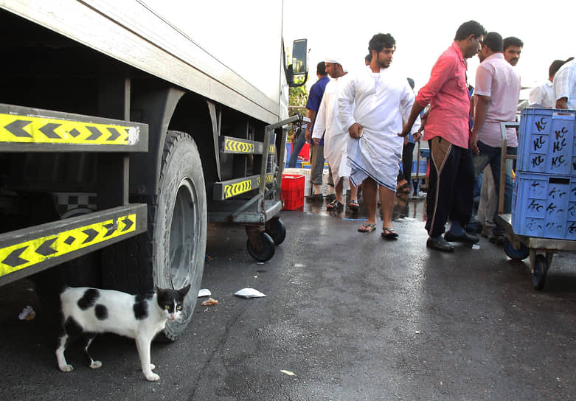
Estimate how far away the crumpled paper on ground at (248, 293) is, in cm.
346.9
